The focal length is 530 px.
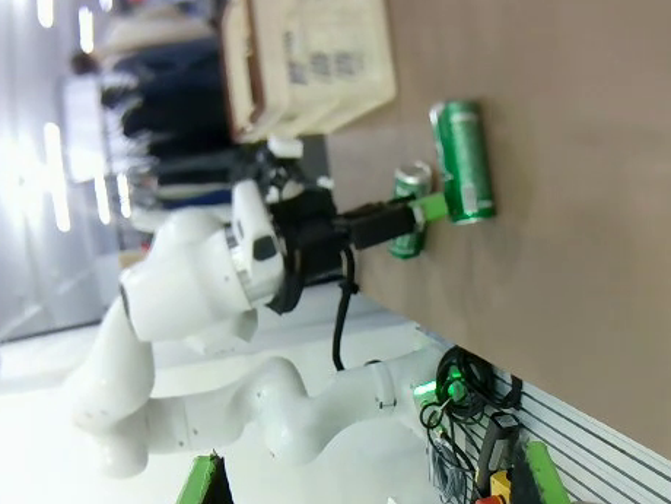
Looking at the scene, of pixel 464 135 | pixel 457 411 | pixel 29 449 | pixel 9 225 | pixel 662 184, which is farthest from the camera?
pixel 9 225

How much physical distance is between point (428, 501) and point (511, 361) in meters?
0.73

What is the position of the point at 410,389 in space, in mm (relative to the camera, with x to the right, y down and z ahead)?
(136, 248, 933)

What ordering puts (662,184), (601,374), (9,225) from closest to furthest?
(662,184) → (601,374) → (9,225)

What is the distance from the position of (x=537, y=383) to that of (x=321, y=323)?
4.524 ft

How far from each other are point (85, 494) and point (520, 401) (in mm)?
1702

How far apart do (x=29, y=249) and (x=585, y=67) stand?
9.663ft

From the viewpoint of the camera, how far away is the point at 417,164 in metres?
0.70

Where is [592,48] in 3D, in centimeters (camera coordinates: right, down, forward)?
(20.3, -16.7, 37.2)

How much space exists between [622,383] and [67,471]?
6.360ft

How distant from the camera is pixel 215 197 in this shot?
172.7 cm

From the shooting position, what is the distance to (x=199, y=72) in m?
1.56

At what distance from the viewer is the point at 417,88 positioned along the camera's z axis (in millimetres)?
693

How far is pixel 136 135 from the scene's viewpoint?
1.62 metres

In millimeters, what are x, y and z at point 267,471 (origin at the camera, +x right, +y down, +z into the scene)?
(-254, 792, 1813)

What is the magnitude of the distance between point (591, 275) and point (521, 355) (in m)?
0.15

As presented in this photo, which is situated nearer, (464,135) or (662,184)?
(662,184)

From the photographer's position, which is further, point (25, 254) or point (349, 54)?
point (25, 254)

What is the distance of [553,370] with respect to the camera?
19.00 inches

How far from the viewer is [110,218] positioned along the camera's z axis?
108.23 inches

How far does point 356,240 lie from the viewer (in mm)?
542

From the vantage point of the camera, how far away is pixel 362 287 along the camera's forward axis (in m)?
1.07

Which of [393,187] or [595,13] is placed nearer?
[595,13]
